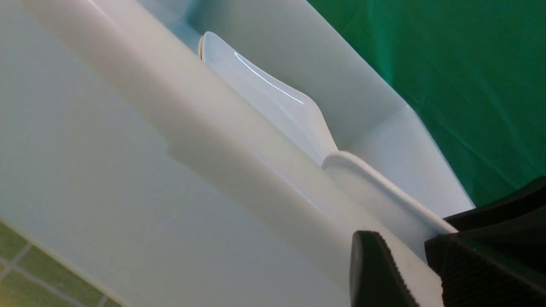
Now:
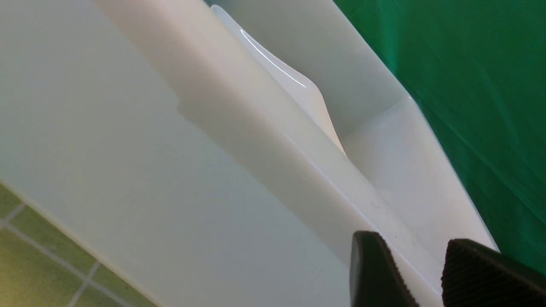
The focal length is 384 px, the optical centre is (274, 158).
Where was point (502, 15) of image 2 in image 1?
[492, 19]
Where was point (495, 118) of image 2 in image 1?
[494, 120]
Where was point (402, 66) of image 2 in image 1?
[398, 76]
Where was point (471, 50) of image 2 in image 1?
[465, 55]
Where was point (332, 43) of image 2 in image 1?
[326, 58]
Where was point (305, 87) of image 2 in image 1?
[303, 103]
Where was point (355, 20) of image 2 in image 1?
[347, 34]
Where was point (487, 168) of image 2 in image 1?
[492, 170]
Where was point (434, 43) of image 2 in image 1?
[427, 51]
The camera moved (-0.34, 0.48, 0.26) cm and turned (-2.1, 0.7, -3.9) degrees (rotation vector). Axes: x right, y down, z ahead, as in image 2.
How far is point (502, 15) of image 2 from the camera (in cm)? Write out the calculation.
Same point in image 1: (492, 19)
Lens distortion: small
Without the rotation = (492, 19) rotated by (2.1, -0.7, 3.9) degrees = (498, 19)
Shift in x = 498 - 502 = -4 px, too small to triangulate
Depth ≈ 56.3 cm
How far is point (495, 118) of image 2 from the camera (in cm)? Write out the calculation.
Same point in image 1: (494, 120)
Lens distortion: small
Without the rotation = (494, 120) rotated by (2.1, -0.7, 3.9) degrees = (491, 121)
Shift in x = 491 - 495 = -4 px, too small to triangulate
Depth ≈ 63.7 cm
